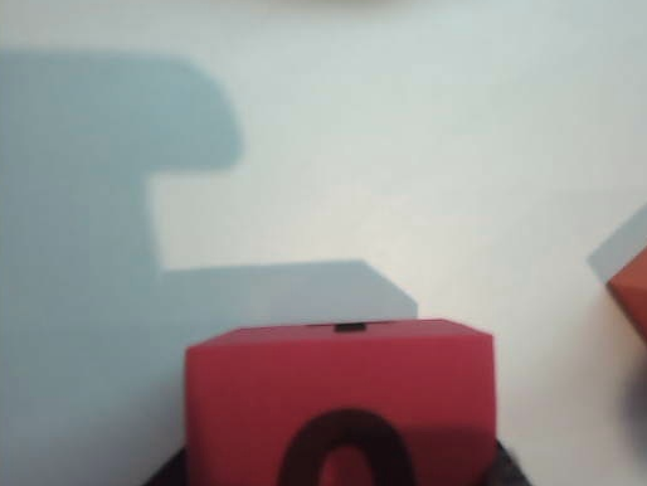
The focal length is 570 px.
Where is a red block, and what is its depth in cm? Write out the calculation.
Position in the image: (329, 426)
Endpoints: (186, 423), (494, 423)
Apparent size = 494 - 186 = 308 px
True size ≈ 4.9 cm
Depth = focal length · true size / apparent size = 570 · 4.9 / 308 = 9.1 cm
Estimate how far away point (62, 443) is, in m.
0.138
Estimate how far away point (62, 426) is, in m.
0.138
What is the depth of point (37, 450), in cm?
13.7
